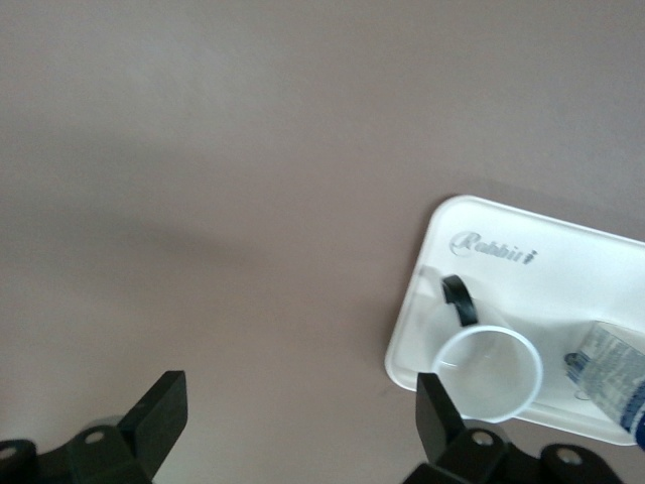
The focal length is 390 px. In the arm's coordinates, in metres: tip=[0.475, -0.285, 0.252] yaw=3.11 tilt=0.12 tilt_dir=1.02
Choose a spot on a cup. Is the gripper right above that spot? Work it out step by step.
Cup: pixel (488, 372)
Where the gripper would land: (330, 258)
Offset right in the picture ≈ 0.164 m
Offset up in the picture ≈ -0.116 m
Picture right, in the arm's axes = (cos(yaw), sin(yaw)) = (cos(3.11), sin(3.11)) = (-1.000, 0.032)
Picture up, in the arm's axes = (-sin(yaw), cos(yaw)) = (-0.032, -1.000)
Move = offset right × picture right + offset up × picture up = 0.164 × (-1.000, 0.032) + (-0.116) × (-0.032, -1.000) = (-0.160, 0.121) m
Target = tip + move = (0.475, -0.285) + (-0.160, 0.121) = (0.315, -0.164) m
Distance to move = √((-0.160)² + 0.121²) = 0.201 m
Lined up (within 0.02 m)? 0.201 ≥ 0.02, so no
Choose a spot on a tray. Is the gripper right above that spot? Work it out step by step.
Tray: pixel (494, 242)
Where the gripper would land: (330, 258)
Offset right in the picture ≈ 0.169 m
Offset up in the picture ≈ 0.017 m
Picture right, in the arm's axes = (cos(yaw), sin(yaw)) = (cos(3.11), sin(3.11)) = (-1.000, 0.032)
Picture up, in the arm's axes = (-sin(yaw), cos(yaw)) = (-0.032, -1.000)
Move = offset right × picture right + offset up × picture up = 0.169 × (-1.000, 0.032) + 0.017 × (-0.032, -1.000) = (-0.170, -0.012) m
Target = tip + move = (0.475, -0.285) + (-0.170, -0.012) = (0.305, -0.297) m
Distance to move = √((-0.170)² + (-0.012)²) = 0.170 m
Lined up (within 0.02 m)? 0.170 ≥ 0.02, so no
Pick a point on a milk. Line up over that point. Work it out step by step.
Milk: pixel (617, 374)
Where the gripper would land: (330, 258)
Offset right in the picture ≈ 0.271 m
Offset up in the picture ≈ -0.100 m
Picture right, in the arm's axes = (cos(yaw), sin(yaw)) = (cos(3.11), sin(3.11)) = (-1.000, 0.032)
Picture up, in the arm's axes = (-sin(yaw), cos(yaw)) = (-0.032, -1.000)
Move = offset right × picture right + offset up × picture up = 0.271 × (-1.000, 0.032) + (-0.100) × (-0.032, -1.000) = (-0.268, 0.109) m
Target = tip + move = (0.475, -0.285) + (-0.268, 0.109) = (0.207, -0.176) m
Distance to move = √((-0.268)² + 0.109²) = 0.289 m
Lined up already (within 0.02 m)? 0.289 ≥ 0.02, so no
